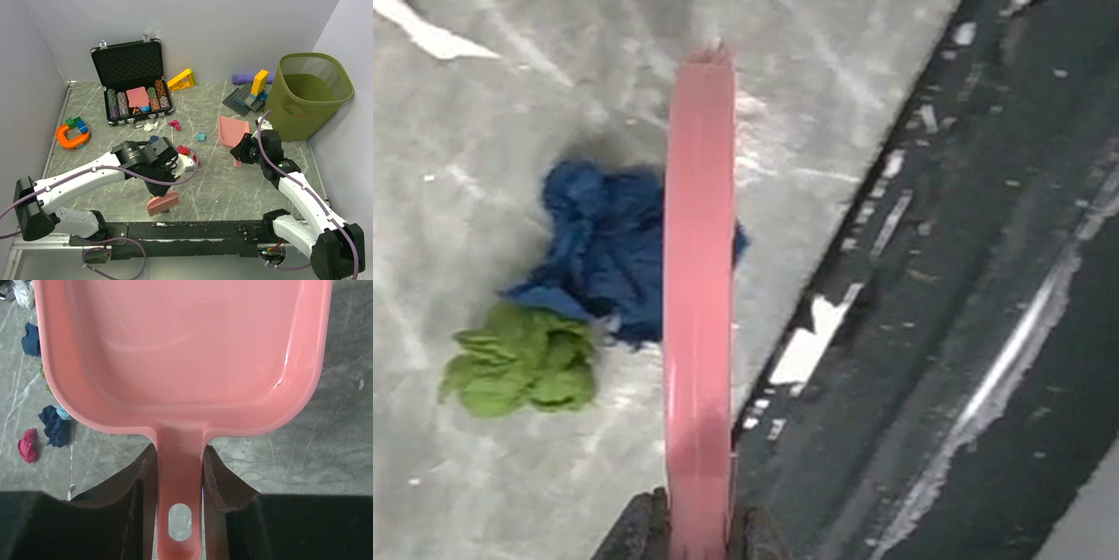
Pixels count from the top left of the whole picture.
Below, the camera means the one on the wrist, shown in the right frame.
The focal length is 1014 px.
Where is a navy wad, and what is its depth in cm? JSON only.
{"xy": [609, 243], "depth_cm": 25.8}
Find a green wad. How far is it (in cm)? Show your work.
Position in the image: (519, 362)
Opposite edges: (448, 360), (591, 360)
Size in pixels = 591 - 448 = 143 px
Physical size: about 3.7 cm
Depth = focal length * physical size / size in pixels = 1014 * 3.7 / 143 = 26.2 cm
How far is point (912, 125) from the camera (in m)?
0.27
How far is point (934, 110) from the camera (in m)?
0.27
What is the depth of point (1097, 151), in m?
0.28
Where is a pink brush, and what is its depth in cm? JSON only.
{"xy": [701, 277], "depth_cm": 14.5}
